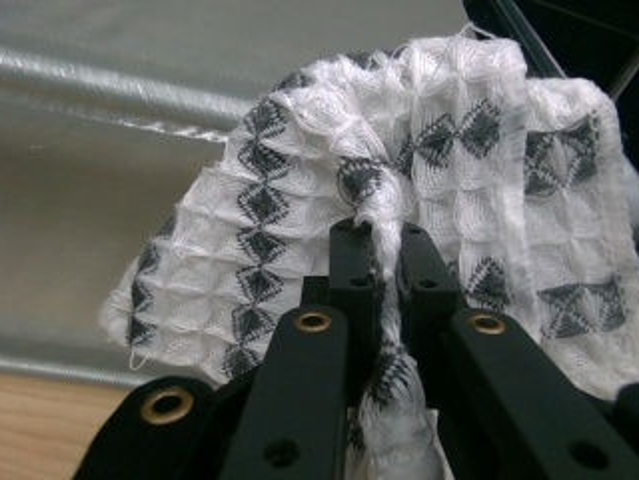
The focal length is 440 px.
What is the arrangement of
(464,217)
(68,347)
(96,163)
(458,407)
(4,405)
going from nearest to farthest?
(458,407) < (464,217) < (4,405) < (68,347) < (96,163)

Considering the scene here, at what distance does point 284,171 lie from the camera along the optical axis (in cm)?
13.4

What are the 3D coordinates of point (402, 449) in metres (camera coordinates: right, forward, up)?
(0.015, 0.076, -0.037)

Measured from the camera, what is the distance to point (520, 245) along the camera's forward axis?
0.125 m

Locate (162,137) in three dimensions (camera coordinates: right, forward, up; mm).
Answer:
(-144, 406, 95)

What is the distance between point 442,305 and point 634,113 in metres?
2.086

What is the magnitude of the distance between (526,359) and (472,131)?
8.8cm

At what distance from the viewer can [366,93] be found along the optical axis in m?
0.139

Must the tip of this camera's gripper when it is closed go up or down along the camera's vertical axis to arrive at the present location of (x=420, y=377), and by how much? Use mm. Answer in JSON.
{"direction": "down", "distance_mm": 19}

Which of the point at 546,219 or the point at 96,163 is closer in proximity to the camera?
the point at 546,219

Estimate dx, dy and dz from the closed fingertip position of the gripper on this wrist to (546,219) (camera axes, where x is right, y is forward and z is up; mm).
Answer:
(59, 24, 13)

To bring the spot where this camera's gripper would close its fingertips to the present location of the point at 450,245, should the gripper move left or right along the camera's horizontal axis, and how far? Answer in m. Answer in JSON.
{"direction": "right", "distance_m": 0.026}

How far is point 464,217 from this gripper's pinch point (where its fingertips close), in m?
0.038

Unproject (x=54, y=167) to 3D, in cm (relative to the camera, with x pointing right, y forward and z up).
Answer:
(-21.3, 35.8, 5.9)

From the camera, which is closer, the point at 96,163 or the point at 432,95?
the point at 432,95

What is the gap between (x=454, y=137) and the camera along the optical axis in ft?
0.438

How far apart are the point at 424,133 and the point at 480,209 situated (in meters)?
0.030

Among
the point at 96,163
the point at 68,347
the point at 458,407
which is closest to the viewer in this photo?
the point at 458,407

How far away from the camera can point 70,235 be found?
0.316m

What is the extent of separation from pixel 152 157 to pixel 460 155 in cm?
32.0

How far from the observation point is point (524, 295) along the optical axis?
121 millimetres

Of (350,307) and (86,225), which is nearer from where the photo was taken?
(350,307)

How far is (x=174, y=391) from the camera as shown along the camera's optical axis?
6.2 cm

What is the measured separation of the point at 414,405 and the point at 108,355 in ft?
0.775

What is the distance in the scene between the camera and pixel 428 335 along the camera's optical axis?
8.0 centimetres

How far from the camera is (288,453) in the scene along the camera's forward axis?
0.167 feet

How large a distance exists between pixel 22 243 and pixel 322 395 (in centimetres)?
31.9
